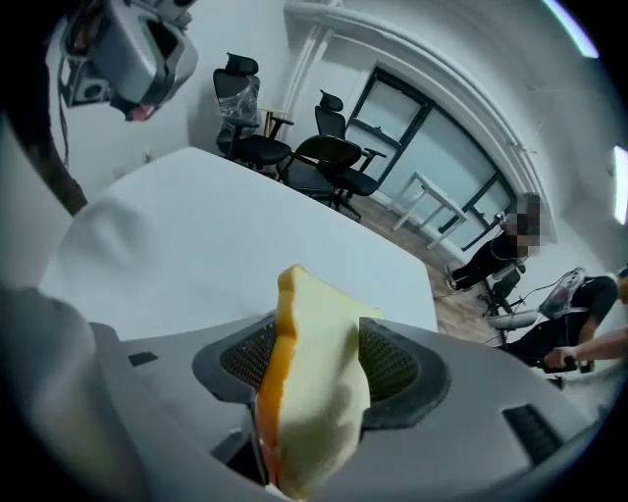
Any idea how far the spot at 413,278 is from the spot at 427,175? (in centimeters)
274.8 cm.
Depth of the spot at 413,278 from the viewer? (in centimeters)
23.6 cm.
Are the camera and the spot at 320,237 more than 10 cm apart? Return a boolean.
True
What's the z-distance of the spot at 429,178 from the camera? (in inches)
79.5 in.
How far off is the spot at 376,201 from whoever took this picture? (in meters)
2.253 m.
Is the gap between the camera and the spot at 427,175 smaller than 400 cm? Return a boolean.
True
